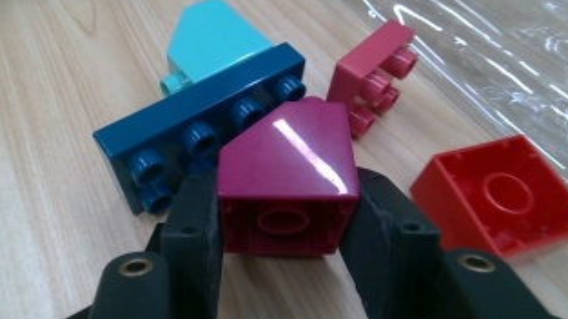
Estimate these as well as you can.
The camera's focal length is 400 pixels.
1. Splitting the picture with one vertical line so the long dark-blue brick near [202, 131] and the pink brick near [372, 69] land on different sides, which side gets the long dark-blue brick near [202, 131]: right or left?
Left.
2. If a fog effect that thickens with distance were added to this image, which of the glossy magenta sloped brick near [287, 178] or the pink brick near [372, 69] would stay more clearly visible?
The glossy magenta sloped brick.
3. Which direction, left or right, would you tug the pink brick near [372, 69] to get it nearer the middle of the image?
Left.
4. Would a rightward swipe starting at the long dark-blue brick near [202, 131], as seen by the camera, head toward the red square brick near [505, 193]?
Yes.
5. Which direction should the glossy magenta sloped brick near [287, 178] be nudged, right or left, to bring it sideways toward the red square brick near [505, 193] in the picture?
Right.
